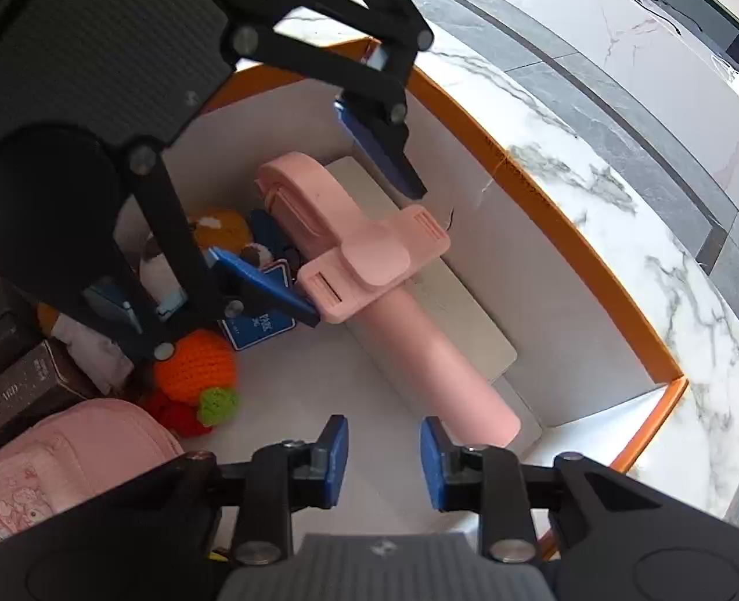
Depth of the pink pouch at pixel (51, 467) from the viewer in inches? Round it. Use a full sentence. The estimated depth of the pink pouch at pixel (51, 467) from the camera is 5 inches.
So how far away from us is the orange knitted toy at pixel (197, 368) in this picture in inches? Round it. Use a full sentence. In camera coordinates, the orange knitted toy at pixel (197, 368) has a depth of 7 inches.
The spot at pixel (339, 157) — depth in inches? Round it. Use a full sentence. Measured from the camera, the spot at pixel (339, 157) is 10 inches away.
From the spot at pixel (339, 157), how far is the orange knitted toy at pixel (197, 368) in inches? Round it. Use a full sentence. The 3D distance between the spot at pixel (339, 157) and the orange knitted toy at pixel (197, 368) comes to 6 inches.
